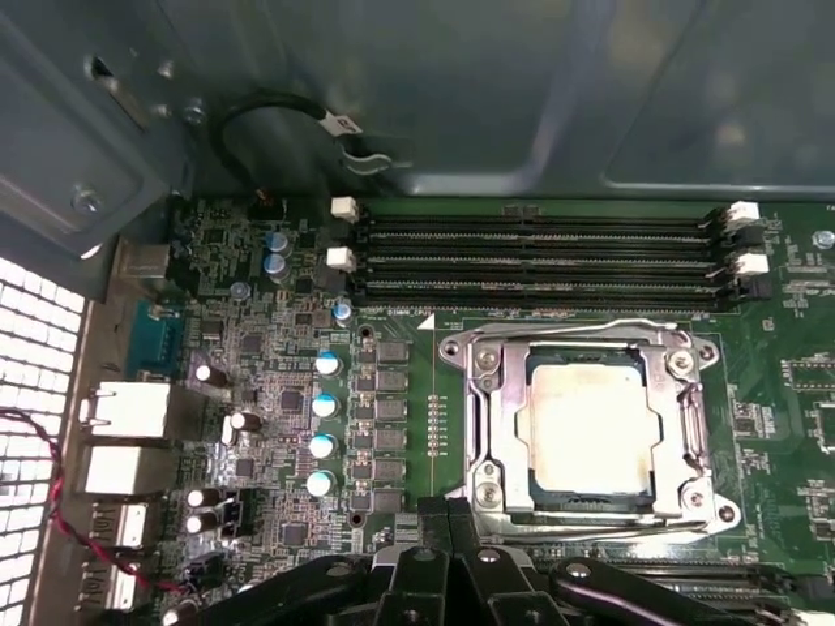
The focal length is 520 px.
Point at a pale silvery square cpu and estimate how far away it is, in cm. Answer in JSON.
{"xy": [587, 427], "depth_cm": 17.6}
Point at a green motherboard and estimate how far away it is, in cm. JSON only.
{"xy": [783, 378], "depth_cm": 18.7}
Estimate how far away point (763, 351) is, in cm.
19.0
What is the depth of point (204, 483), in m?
0.181
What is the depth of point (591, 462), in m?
0.173
